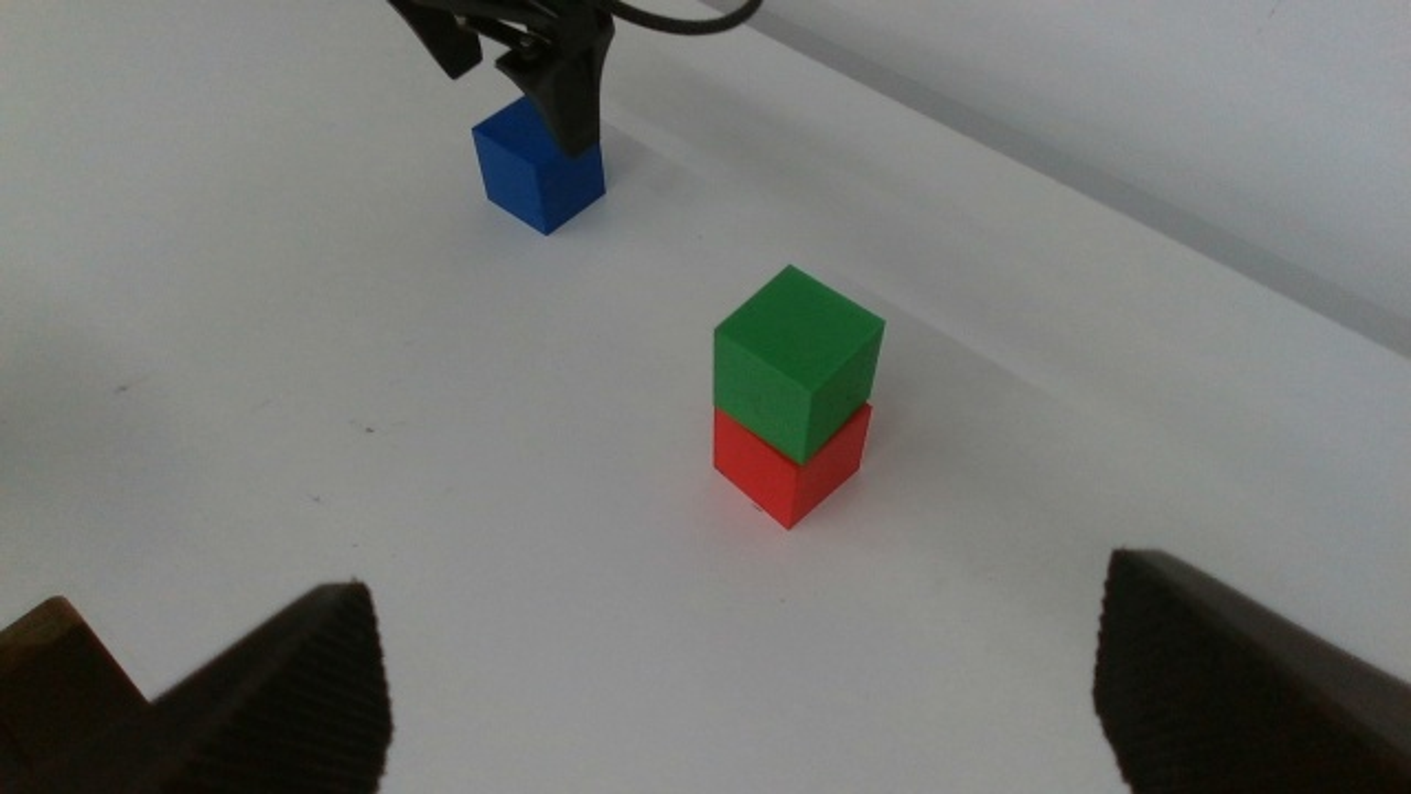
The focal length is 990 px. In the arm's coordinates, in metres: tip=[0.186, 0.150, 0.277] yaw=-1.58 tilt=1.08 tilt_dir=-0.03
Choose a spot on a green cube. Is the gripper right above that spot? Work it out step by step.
Green cube: at (799, 358)
Spot straight below the gripper: below the image
Gap right in the image ~ 0.036 m
Gap up in the image ~ 0.212 m
Image right, in the arm's axes = (cos(yaw), sin(yaw)) = (cos(-1.58), sin(-1.58)) = (-0.009, -1.000)
Image up, in the arm's axes = (-sin(yaw), cos(yaw)) = (1.000, -0.009)
Move = gap right * image right + gap up * image up = 0.036 * (-0.009, -1.000) + 0.212 * (1.000, -0.009) = (0.212, -0.038) m
Target = tip + move = (0.186, 0.150) + (0.212, -0.038) = (0.398, 0.112) m
Distance to move = sqrt(0.212**2 + (-0.038)**2) = 0.215 m
Lined up (within 0.02 m)? 0.215 >= 0.02, so no
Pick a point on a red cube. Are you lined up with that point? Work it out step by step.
Red cube: at (792, 468)
Spot straight below the gripper: below the image
Gap right in the image ~ 0.038 m
Gap up in the image ~ 0.200 m
Image right, in the arm's axes = (cos(yaw), sin(yaw)) = (cos(-1.58), sin(-1.58)) = (-0.009, -1.000)
Image up, in the arm's axes = (-sin(yaw), cos(yaw)) = (1.000, -0.009)
Move = gap right * image right + gap up * image up = 0.038 * (-0.009, -1.000) + 0.200 * (1.000, -0.009) = (0.200, -0.040) m
Target = tip + move = (0.186, 0.150) + (0.200, -0.040) = (0.386, 0.110) m
Distance to move = sqrt(0.200**2 + (-0.040)**2) = 0.204 m
Lined up (within 0.02 m)? 0.204 >= 0.02, so no
